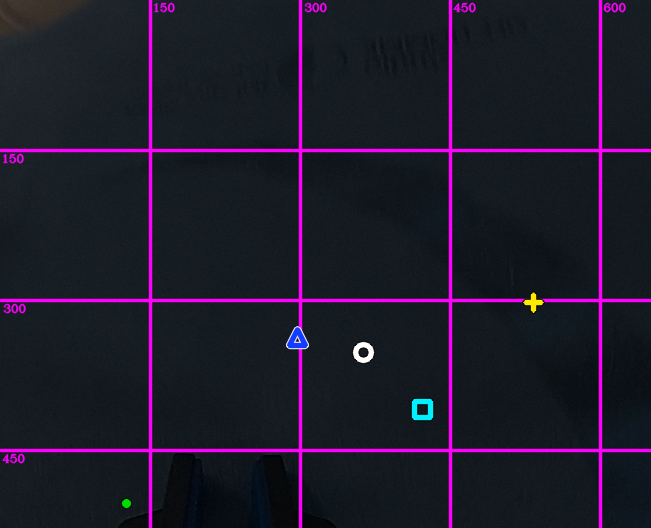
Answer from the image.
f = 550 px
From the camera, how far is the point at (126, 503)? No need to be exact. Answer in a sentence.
It's about 12 cm away.

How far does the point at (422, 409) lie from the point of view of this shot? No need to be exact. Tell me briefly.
Close to 13 cm.

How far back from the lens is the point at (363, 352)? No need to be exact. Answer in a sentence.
The depth is 14 cm.

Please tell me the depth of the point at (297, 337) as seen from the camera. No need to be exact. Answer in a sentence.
Its depth is about 14 cm.

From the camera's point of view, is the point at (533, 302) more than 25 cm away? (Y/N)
N

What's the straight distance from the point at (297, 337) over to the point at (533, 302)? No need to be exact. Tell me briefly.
Around 6 cm.

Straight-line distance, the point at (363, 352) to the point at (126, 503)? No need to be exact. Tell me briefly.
About 7 cm.

